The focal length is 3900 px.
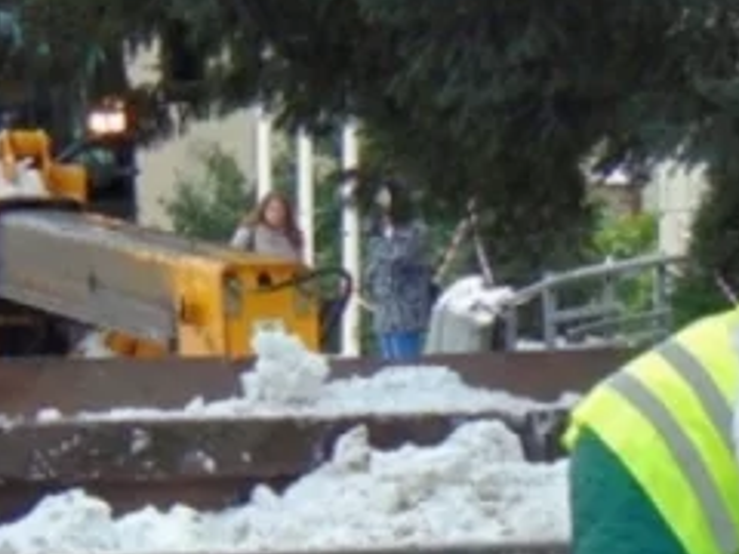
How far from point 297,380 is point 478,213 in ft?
7.47

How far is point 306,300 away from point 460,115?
0.62 m

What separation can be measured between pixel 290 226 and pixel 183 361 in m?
11.2

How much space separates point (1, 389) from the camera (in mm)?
10048

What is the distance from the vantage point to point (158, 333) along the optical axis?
10.3 m

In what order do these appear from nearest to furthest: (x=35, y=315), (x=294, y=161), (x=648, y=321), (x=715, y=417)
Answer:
(x=715, y=417)
(x=35, y=315)
(x=648, y=321)
(x=294, y=161)

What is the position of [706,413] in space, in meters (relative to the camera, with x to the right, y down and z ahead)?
(0.69, 0.28, 7.95)

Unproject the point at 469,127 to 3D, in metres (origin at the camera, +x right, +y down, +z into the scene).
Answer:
(0.26, -0.39, 10.13)

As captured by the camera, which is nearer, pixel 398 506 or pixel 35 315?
pixel 398 506

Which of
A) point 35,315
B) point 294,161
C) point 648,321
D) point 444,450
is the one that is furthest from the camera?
point 294,161

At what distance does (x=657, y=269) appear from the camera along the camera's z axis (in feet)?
75.2

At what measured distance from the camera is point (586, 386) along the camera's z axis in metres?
10.4

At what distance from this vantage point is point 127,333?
10.6 m

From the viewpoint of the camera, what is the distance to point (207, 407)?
32.2 feet

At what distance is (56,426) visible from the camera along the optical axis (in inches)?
379

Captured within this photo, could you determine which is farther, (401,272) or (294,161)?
(294,161)

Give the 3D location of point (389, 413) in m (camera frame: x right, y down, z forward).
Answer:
(0.05, 0.35, 9.88)

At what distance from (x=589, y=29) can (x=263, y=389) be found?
121 cm

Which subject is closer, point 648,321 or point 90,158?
point 90,158

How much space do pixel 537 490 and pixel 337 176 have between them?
469cm

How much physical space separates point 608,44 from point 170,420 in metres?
1.43

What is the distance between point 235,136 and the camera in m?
38.6

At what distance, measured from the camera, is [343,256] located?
92.9ft
